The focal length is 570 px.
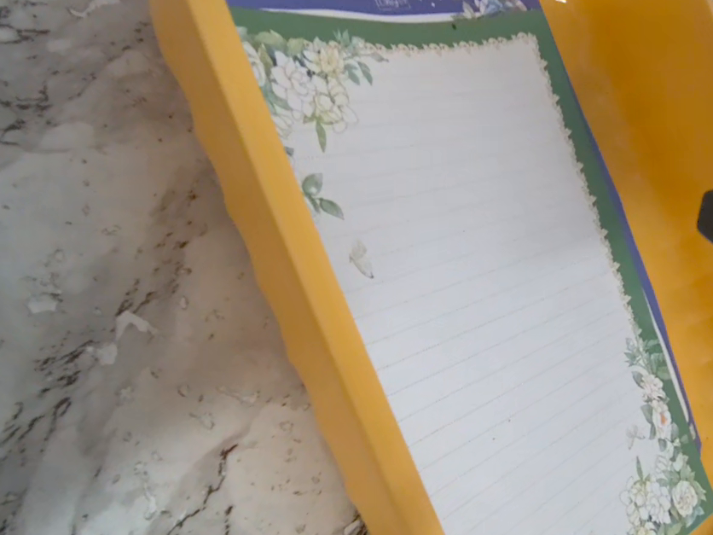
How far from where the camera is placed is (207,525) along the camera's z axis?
0.567ft

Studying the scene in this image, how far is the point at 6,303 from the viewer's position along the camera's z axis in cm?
17.4

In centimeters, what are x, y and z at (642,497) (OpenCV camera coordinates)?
(13.1, 10.0, 23.5)

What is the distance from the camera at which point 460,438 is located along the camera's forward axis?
206 mm

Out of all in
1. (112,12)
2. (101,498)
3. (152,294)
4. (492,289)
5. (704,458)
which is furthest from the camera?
(704,458)

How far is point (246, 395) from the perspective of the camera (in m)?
0.189

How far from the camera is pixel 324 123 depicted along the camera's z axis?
220mm

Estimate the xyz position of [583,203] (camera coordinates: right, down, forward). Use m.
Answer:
(0.111, -0.030, 0.270)

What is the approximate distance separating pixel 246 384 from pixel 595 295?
162 millimetres

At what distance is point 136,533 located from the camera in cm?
16.6

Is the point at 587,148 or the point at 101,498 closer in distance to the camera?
the point at 101,498

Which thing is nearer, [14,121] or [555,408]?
[14,121]

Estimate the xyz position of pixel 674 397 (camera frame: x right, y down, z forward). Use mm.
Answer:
(157, 59, 253)

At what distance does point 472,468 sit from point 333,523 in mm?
54

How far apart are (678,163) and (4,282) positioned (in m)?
0.264

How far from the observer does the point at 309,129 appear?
0.217m

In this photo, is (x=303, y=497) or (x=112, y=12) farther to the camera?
(x=112, y=12)

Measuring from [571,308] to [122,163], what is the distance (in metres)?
0.176

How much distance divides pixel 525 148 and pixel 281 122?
112 mm

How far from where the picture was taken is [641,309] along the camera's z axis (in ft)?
0.871

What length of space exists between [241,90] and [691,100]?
0.707 ft

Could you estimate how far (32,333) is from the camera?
173mm

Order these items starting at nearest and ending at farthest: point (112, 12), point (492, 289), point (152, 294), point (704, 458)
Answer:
point (152, 294)
point (112, 12)
point (492, 289)
point (704, 458)
